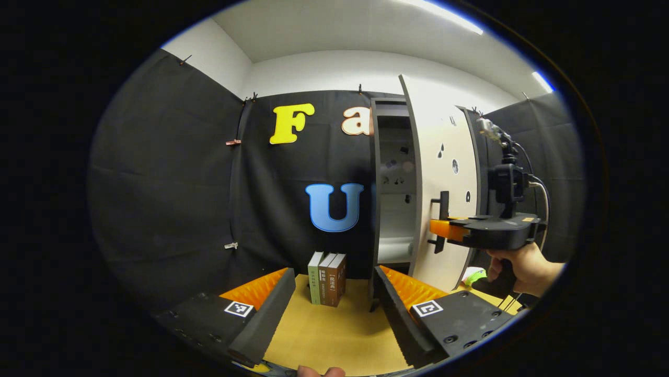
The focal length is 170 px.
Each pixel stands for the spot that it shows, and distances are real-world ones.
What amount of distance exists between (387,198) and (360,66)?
1196 millimetres

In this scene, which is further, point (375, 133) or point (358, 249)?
point (358, 249)

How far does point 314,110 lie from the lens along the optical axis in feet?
3.15

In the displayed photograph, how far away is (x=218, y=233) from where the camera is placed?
0.74 metres

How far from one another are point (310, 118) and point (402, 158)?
24.37 inches

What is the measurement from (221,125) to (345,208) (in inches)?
36.72

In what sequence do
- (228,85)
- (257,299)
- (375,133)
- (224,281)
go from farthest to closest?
(228,85)
(224,281)
(375,133)
(257,299)

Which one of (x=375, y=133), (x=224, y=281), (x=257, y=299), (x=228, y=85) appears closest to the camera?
(x=257, y=299)

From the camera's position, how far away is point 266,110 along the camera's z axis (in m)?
0.96

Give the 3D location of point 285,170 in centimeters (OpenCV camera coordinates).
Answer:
(-27.4, -13.6, 94.7)

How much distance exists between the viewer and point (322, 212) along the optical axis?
0.94m

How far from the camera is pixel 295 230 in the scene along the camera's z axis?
0.96 m

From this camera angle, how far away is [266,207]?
3.058ft

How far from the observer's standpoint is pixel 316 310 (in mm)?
551

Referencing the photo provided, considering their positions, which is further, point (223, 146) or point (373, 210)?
point (223, 146)

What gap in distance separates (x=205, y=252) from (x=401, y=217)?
103.5 cm

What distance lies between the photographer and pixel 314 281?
60.6 centimetres

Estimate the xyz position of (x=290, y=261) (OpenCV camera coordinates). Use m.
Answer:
(-0.264, 0.502, 0.957)

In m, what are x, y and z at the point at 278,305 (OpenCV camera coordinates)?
(-0.039, 0.095, 0.092)

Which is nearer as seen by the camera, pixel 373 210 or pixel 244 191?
pixel 373 210

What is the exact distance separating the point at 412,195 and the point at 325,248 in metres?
0.59

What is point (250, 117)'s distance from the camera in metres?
0.95

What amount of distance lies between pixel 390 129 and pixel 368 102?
1.202 ft
